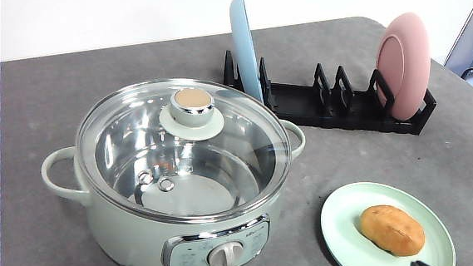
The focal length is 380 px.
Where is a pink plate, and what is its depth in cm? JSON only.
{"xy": [403, 62], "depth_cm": 67.2}
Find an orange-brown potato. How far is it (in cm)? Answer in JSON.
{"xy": [391, 229], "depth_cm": 53.1}
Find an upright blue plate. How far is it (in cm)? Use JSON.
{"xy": [243, 46], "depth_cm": 59.2}
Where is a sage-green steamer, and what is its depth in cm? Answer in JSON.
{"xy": [179, 179], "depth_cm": 53.8}
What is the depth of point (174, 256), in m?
0.388
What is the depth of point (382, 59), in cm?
77.0
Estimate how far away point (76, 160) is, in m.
0.398
